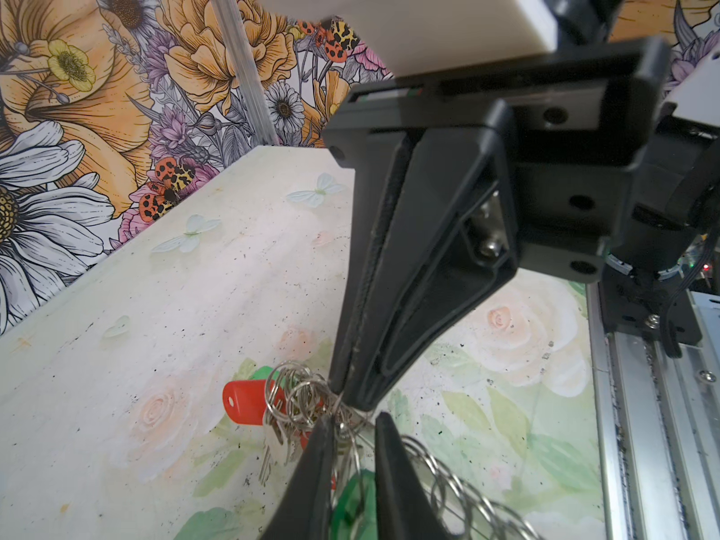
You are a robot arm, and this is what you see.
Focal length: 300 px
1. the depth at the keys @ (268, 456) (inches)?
10.6
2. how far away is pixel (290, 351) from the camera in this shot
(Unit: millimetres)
339
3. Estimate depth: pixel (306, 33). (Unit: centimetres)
63.4
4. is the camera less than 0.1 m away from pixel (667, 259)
no
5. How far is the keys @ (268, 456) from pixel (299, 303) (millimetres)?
163
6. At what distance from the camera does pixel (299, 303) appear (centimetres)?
38.7
